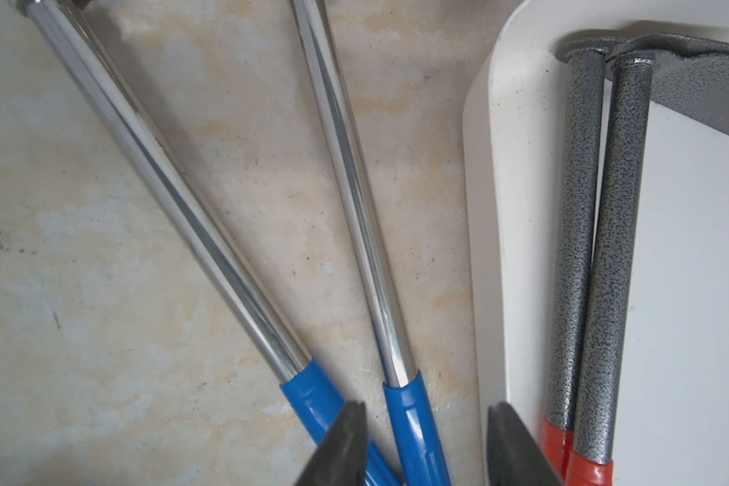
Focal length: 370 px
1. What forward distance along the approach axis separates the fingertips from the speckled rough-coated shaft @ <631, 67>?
The speckled rough-coated shaft @ <631, 67> is 17.2cm ahead.
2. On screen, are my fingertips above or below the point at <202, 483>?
The fingertips appear above the point at <202, 483> in the image.
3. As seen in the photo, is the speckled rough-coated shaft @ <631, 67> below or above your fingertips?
In the photo, the speckled rough-coated shaft @ <631, 67> is above the fingertips.
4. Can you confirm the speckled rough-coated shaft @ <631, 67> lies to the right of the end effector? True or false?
true
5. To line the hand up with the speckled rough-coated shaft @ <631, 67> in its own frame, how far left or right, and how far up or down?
Shift 13.5cm to the right and 5.3cm up.
